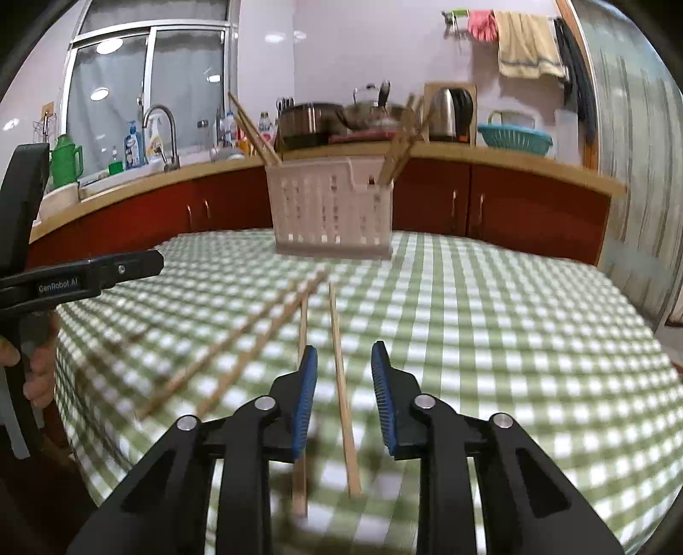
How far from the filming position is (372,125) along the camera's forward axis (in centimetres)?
84.3

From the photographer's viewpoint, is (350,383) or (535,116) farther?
(535,116)

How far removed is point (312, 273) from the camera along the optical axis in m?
0.349

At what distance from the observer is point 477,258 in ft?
1.226

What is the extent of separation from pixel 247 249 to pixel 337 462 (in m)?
0.405

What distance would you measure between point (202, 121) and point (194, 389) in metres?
1.527

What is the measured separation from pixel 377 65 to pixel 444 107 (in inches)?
27.24

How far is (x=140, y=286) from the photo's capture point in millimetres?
341

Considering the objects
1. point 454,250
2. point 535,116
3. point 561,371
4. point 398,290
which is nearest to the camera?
point 561,371

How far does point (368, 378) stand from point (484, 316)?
0.465ft

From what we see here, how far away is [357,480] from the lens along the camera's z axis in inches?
4.45

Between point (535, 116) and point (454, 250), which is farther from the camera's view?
point (535, 116)

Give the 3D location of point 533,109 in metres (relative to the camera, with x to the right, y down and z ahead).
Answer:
(0.785, -0.739, 0.669)

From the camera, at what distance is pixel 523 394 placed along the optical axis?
148mm

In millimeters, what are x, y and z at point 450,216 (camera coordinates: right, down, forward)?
(277, -185, 625)

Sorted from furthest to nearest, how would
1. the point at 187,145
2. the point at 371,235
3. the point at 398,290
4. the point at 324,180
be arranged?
the point at 187,145, the point at 371,235, the point at 324,180, the point at 398,290

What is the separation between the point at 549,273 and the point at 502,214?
266 mm

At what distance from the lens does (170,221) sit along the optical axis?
2.207 feet

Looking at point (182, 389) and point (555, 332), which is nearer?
point (182, 389)

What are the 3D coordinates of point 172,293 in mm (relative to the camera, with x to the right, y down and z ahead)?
(-242, 9, 313)

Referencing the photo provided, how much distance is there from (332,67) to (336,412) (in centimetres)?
172.9

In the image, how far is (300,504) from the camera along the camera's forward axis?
0.099 m

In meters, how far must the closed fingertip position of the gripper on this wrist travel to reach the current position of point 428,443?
0.072

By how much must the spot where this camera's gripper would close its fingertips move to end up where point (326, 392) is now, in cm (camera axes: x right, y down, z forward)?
(-1.3, 3.6, 4.2)

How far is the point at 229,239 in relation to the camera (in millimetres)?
521

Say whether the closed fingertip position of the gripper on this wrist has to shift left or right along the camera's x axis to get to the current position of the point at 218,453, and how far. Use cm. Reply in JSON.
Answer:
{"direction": "left", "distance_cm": 3.8}

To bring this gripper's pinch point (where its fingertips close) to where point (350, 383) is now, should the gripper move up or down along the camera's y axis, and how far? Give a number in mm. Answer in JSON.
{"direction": "down", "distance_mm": 32}
